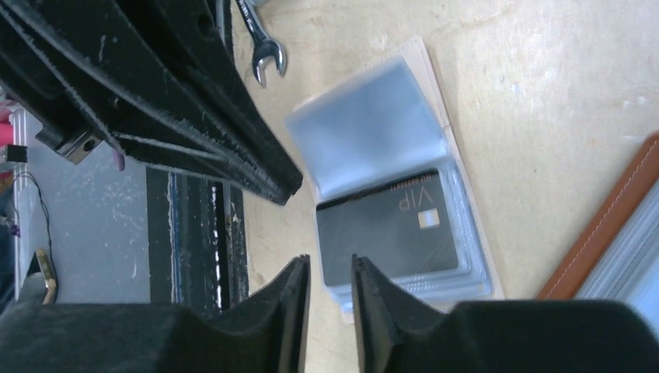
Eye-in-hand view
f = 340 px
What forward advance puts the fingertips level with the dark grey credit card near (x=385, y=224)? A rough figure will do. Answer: 0.05 meters
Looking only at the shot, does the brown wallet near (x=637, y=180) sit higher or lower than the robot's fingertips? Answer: higher
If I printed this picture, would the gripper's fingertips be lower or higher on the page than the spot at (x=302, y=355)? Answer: higher
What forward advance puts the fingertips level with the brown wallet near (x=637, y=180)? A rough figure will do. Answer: 0.02 meters
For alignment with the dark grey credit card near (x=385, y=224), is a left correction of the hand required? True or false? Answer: false
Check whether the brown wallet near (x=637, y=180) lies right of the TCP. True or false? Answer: true
